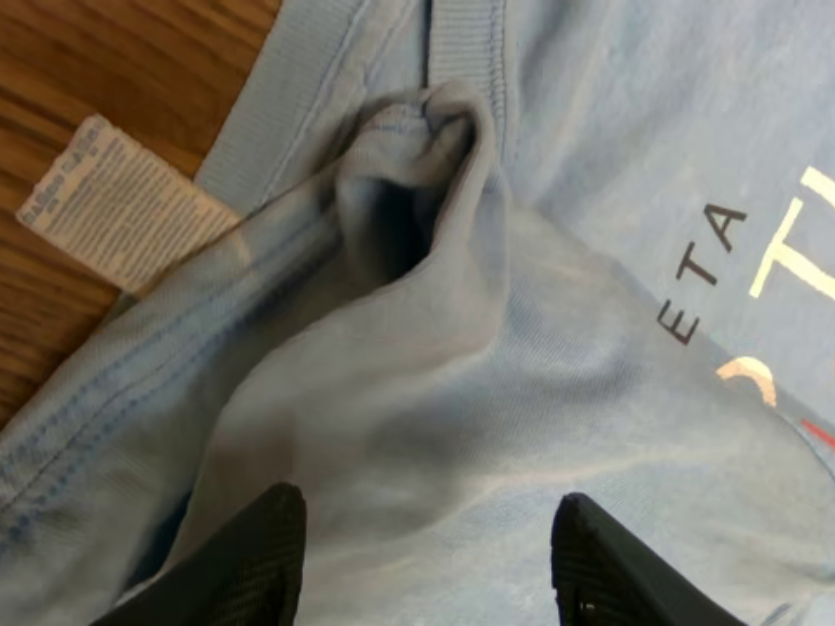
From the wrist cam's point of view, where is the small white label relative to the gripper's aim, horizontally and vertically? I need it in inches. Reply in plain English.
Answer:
That's 2.6 inches left and 1.6 inches up.
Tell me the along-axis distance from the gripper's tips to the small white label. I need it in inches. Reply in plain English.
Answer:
Something like 1.7 inches.
